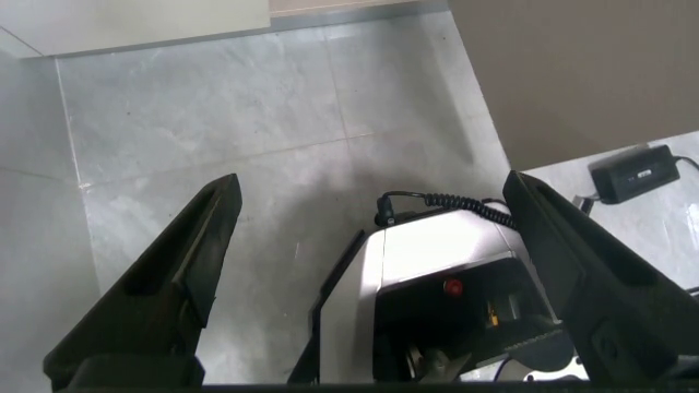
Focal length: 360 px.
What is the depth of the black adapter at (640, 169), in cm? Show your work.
Actual size ≈ 21.0 cm
Opposite edges: (596, 187), (674, 157)
Size in pixels = sqrt((674 - 596)^2 + (187 - 157)^2) = 84 px
Distance = focal length * actual size / size in pixels = 360 * 21.0 / 84 = 90.0 cm
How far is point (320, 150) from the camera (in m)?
0.81
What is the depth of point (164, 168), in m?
0.76
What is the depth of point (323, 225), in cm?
80.3
